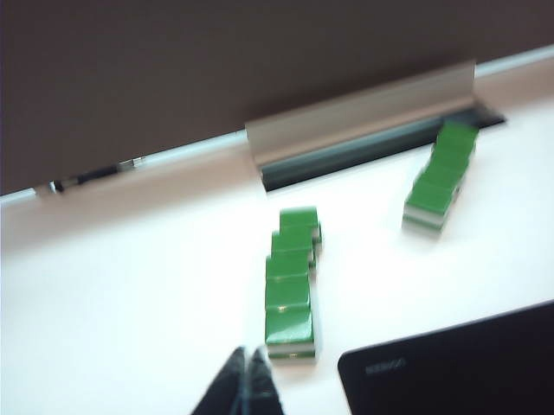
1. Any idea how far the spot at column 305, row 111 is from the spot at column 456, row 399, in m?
Close to 0.416 meters.
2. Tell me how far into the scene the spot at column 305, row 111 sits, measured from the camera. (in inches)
Maybe 23.1 inches.
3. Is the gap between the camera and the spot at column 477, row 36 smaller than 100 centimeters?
Yes
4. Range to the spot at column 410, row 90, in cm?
Estimated at 61.3 centimeters.
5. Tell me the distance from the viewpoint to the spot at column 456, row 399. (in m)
Depth: 0.330 meters.
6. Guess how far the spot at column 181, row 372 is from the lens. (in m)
Estimated at 0.382 meters.
